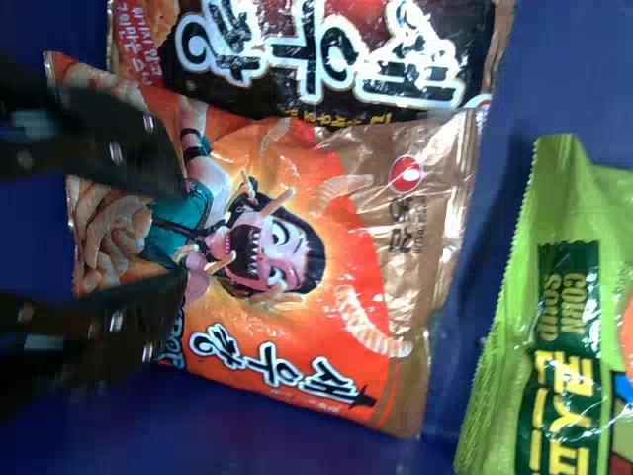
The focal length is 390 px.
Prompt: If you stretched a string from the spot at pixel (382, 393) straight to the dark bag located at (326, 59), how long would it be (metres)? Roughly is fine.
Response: 0.16 m

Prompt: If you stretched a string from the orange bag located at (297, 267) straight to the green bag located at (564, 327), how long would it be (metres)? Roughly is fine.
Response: 0.12 m

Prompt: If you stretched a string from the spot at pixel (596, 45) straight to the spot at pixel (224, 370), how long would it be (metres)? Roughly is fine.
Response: 0.24 m

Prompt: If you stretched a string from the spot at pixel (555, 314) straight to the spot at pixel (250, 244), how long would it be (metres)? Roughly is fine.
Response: 0.14 m

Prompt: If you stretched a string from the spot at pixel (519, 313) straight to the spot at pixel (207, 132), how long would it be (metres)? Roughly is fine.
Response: 0.17 m

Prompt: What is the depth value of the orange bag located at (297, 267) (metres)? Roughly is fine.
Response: 0.18 m

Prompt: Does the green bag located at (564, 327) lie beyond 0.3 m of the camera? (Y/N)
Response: N

